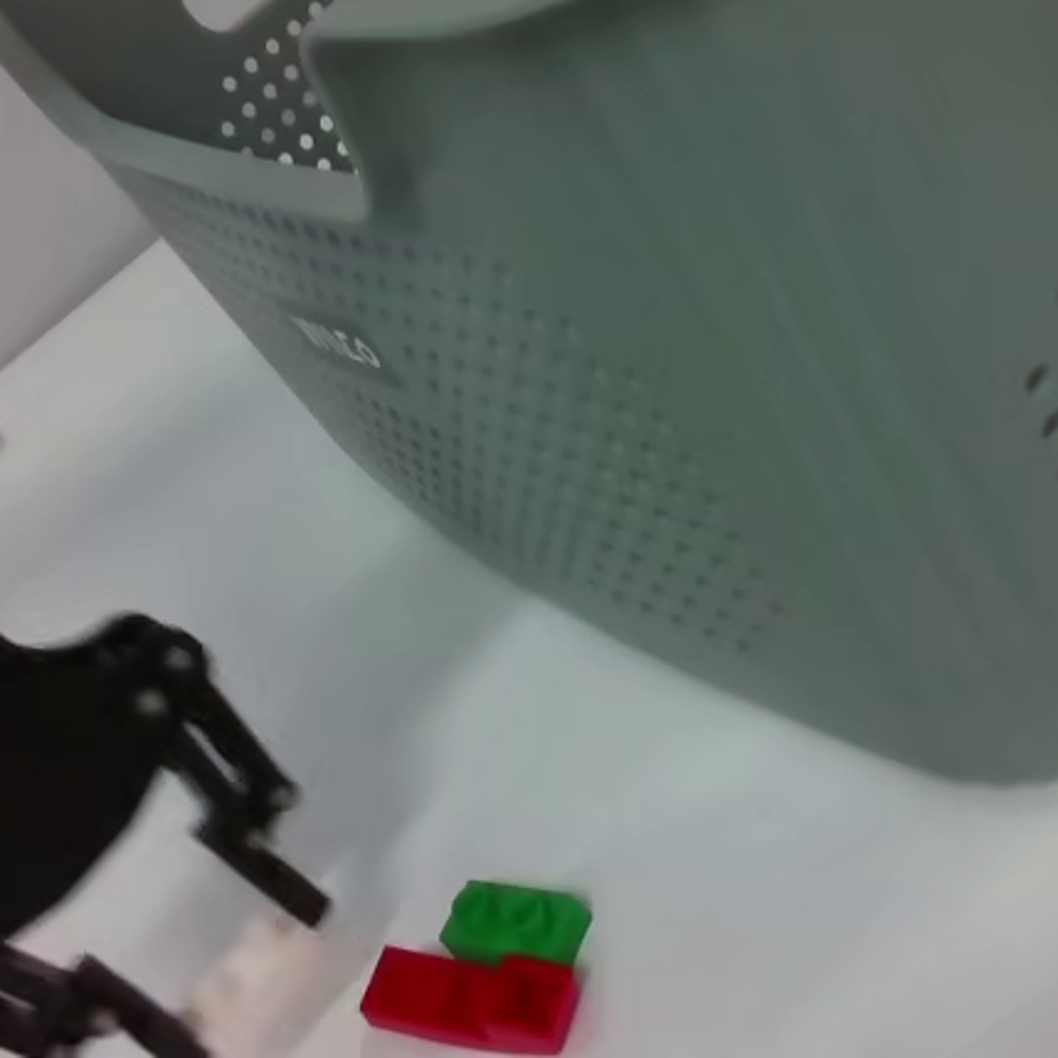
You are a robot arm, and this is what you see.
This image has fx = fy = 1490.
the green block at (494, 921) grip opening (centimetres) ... 1.4
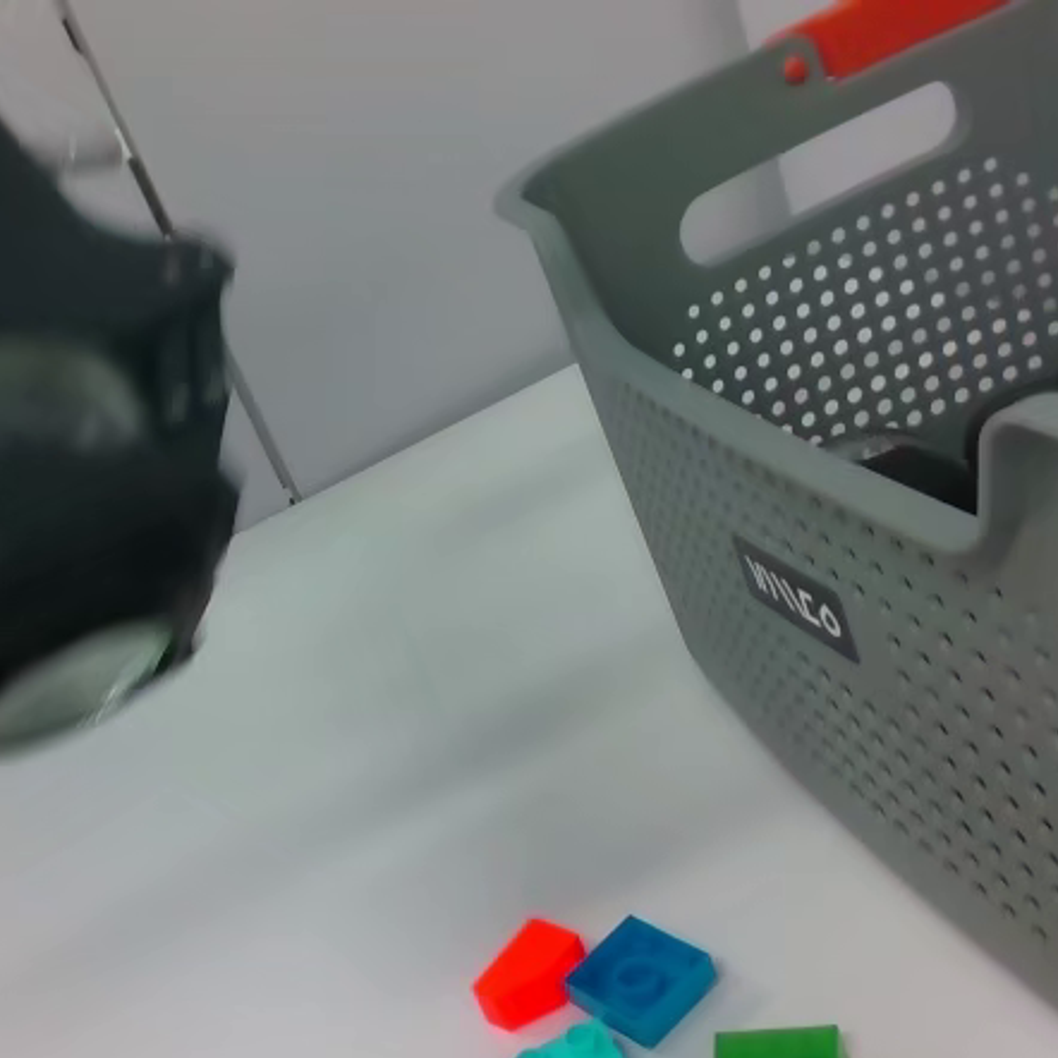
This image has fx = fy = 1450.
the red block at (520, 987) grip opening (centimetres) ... 2.3
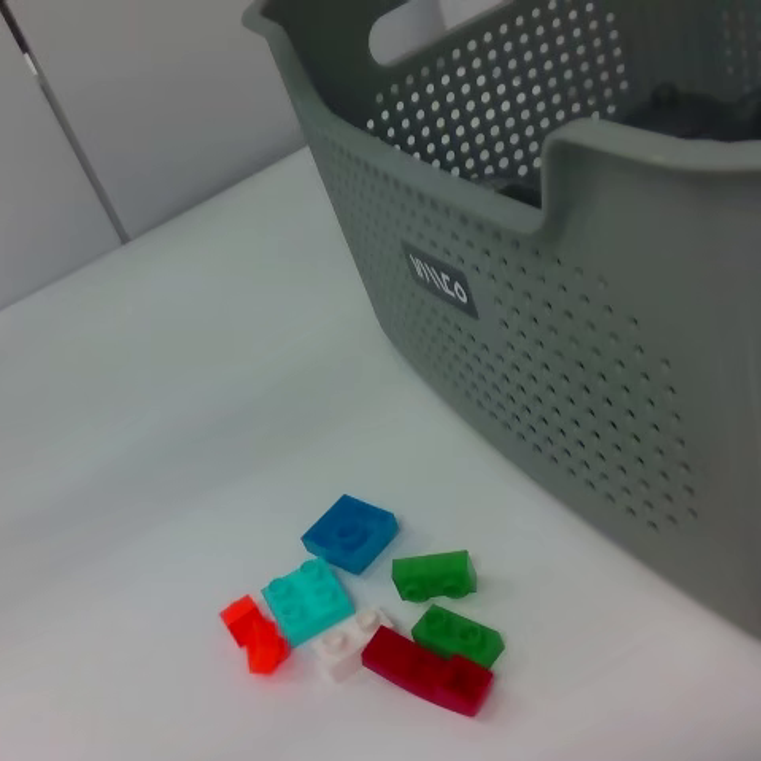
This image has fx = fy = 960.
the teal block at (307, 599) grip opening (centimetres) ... 3.1
